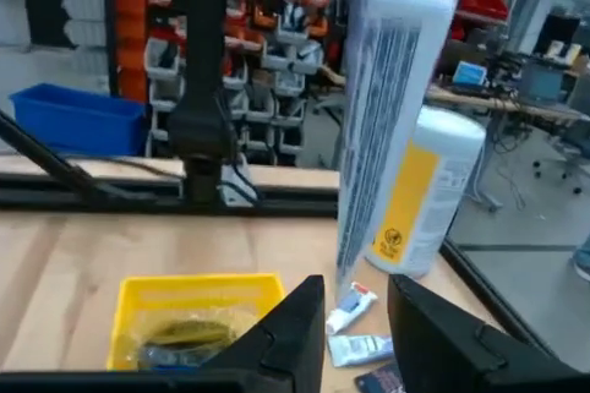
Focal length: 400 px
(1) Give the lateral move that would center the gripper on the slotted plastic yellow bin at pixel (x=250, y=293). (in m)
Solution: left 0.081 meters
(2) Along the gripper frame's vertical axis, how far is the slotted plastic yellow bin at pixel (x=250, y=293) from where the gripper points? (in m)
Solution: down 0.159 meters
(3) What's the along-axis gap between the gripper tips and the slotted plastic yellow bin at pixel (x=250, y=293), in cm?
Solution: 26.7 centimeters
